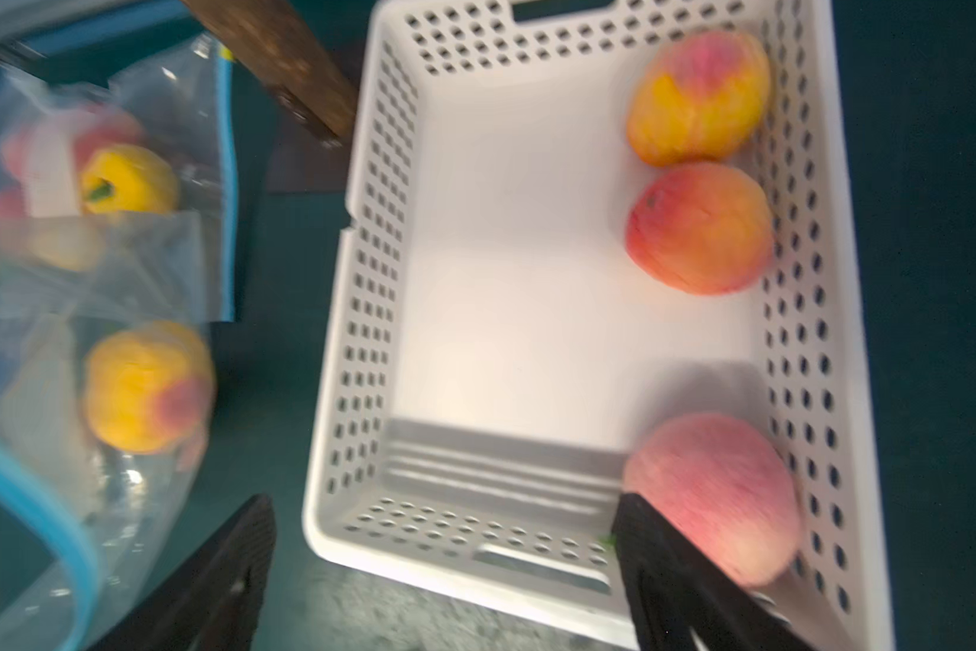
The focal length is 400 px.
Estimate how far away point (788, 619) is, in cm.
16.9
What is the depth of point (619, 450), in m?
0.26
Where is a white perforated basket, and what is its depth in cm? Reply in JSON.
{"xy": [379, 209], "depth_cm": 27.8}
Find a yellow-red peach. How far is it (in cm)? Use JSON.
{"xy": [699, 99], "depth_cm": 23.1}
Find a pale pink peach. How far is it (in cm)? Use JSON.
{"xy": [716, 492], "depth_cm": 19.3}
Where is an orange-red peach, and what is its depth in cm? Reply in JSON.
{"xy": [699, 228], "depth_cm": 21.7}
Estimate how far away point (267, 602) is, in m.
0.32
